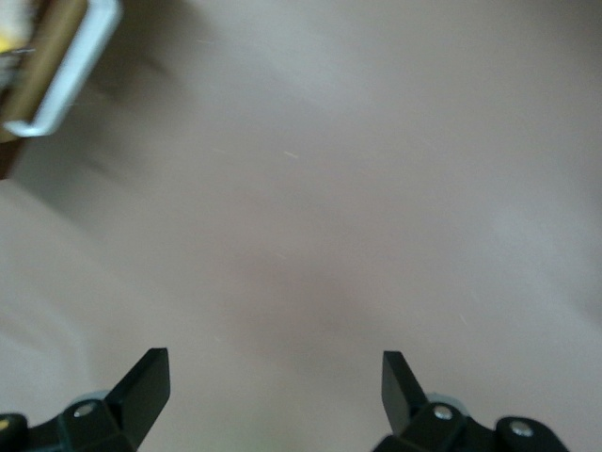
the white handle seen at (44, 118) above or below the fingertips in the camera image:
above
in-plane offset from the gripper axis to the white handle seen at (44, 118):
left 25.2 centimeters, up 14.7 centimeters
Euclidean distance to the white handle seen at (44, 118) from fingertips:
36.9 centimeters
